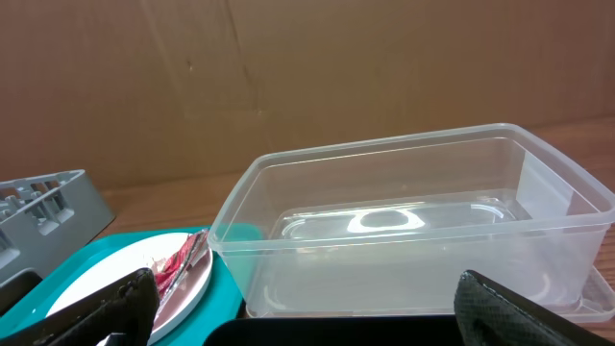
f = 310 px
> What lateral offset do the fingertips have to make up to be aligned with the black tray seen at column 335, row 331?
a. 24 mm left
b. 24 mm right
b
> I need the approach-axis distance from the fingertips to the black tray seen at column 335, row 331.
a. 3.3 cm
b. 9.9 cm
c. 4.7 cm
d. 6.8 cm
b
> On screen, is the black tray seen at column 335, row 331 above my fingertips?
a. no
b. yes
a
